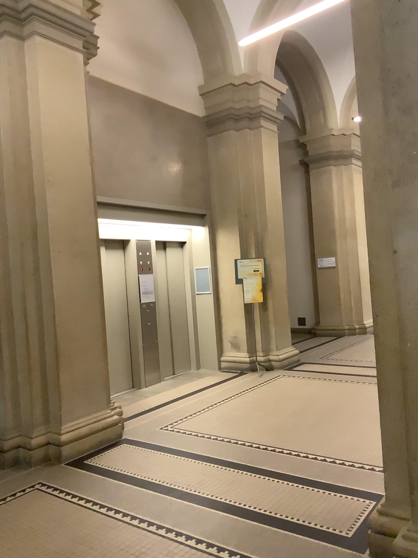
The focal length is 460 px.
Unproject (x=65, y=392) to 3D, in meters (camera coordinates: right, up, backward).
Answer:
(-1.36, -1.13, -4.40)

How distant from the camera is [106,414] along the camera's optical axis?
182 inches

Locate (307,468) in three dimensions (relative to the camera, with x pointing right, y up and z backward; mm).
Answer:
(768, -1518, -3600)

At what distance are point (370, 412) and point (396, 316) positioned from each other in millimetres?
2717

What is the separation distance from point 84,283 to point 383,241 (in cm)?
307

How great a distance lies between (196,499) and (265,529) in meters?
0.62

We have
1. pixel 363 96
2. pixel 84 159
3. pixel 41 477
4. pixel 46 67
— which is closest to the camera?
pixel 363 96

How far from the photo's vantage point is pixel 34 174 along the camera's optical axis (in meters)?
4.26

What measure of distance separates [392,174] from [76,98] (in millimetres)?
3557

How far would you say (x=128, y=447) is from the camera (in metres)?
4.36

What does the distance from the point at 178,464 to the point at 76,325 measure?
1.63m

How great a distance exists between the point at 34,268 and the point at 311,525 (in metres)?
3.12

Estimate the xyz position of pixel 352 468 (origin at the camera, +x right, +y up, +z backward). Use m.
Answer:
(1.10, -1.48, -3.52)

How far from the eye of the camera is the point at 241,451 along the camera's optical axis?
4043 mm

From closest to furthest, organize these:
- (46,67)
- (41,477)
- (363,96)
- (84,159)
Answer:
(363,96) → (41,477) → (46,67) → (84,159)

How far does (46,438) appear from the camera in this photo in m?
4.19

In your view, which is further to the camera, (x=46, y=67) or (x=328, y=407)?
(x=328, y=407)

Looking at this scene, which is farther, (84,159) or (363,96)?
(84,159)

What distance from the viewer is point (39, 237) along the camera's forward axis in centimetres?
427

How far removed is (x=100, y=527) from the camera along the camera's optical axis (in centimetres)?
297

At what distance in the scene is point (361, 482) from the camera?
10.9 ft

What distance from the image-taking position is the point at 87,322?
4.58 metres
